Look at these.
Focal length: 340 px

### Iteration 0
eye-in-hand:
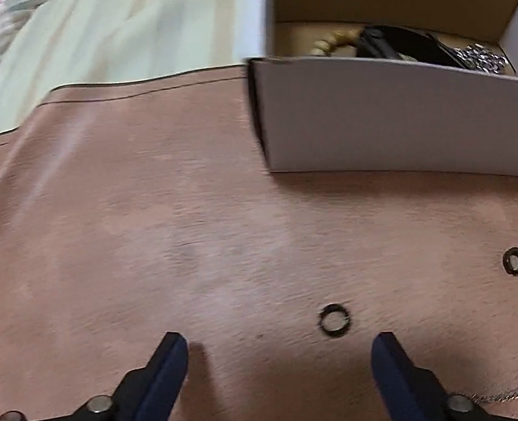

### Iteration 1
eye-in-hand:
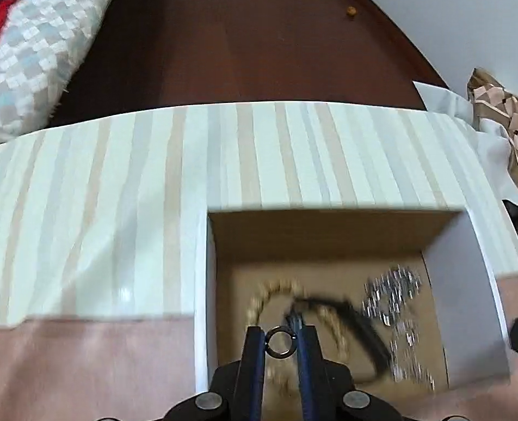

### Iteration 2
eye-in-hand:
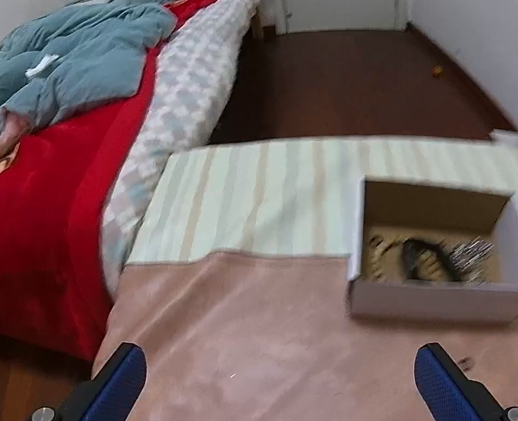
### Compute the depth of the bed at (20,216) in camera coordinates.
41.5 cm

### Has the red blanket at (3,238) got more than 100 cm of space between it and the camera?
nope

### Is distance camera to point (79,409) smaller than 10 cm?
yep

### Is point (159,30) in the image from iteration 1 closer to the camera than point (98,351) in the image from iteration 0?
nope

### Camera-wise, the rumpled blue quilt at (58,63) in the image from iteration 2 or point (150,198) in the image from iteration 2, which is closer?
point (150,198) in the image from iteration 2

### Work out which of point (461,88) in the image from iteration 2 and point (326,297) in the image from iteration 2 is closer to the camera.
point (326,297) in the image from iteration 2

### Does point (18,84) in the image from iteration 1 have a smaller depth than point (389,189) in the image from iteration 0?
nope

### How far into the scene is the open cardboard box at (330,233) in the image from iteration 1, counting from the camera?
21.9 cm

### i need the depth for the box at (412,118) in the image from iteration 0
11.1 cm

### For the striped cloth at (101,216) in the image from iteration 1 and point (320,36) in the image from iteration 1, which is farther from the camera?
point (320,36) in the image from iteration 1

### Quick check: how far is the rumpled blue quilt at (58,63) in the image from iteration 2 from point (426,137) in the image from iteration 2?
126.2 cm

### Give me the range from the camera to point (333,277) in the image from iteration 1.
24.1 cm

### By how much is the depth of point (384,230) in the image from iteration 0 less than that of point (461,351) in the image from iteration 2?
11.4 cm

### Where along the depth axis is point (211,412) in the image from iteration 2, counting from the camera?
25.9 cm

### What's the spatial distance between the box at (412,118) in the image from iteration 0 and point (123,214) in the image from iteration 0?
13.5 cm

